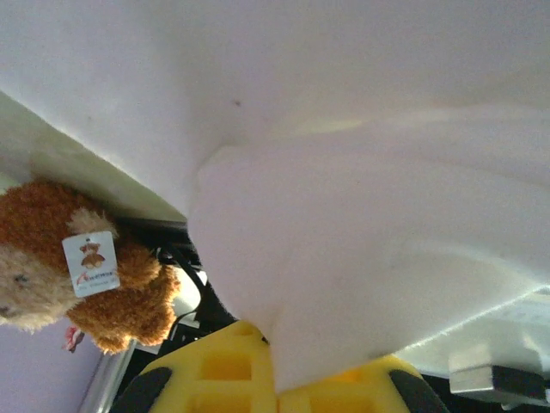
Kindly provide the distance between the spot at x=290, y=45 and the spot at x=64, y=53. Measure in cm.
9.6 centimeters
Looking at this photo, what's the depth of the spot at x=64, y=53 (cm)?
13.9 centimeters
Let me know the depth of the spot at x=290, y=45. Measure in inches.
4.5 inches
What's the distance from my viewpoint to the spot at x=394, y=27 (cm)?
10.2 centimeters
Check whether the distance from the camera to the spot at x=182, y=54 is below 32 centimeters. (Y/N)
Y
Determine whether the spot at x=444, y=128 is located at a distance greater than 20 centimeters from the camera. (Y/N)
N
